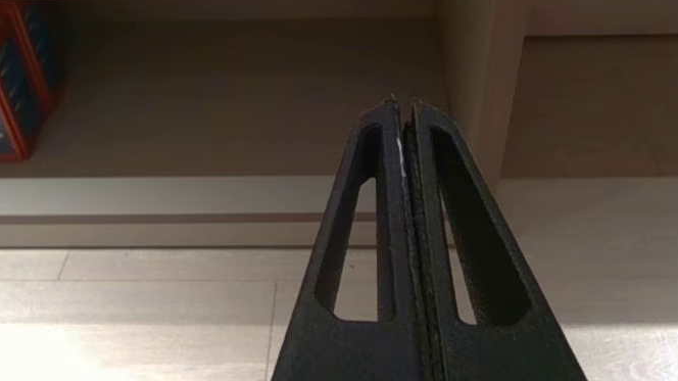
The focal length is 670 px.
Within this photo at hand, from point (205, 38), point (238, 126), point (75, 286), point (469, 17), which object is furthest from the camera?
point (205, 38)

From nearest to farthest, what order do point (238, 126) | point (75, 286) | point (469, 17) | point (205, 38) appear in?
point (469, 17)
point (75, 286)
point (238, 126)
point (205, 38)

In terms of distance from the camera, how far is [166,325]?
88.2 cm

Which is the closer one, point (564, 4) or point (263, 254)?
point (263, 254)

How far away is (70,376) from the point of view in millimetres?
833

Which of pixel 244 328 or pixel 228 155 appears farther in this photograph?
pixel 228 155

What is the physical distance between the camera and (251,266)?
0.943 meters

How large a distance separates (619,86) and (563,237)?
1.262 feet

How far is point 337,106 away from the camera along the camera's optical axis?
1061mm

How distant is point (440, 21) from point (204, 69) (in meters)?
0.414

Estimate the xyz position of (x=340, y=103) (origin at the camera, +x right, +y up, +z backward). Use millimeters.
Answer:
(4, 142, -1064)

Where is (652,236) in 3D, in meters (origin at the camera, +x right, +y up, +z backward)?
(0.451, -0.065, -0.949)

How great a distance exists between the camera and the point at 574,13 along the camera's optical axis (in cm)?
125.0

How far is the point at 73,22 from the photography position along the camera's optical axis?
1.242 meters

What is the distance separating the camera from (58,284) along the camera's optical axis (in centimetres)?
93.1

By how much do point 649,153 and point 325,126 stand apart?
52.7cm

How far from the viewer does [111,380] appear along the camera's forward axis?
0.829 m

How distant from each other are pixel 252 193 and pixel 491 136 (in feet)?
1.119

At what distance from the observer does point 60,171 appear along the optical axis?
38.49 inches

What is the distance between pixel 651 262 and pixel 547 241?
14.2 centimetres

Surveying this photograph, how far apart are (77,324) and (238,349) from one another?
8.74 inches

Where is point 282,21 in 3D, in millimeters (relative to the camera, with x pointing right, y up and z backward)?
(-105, 318, -1231)

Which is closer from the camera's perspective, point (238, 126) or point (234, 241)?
point (234, 241)
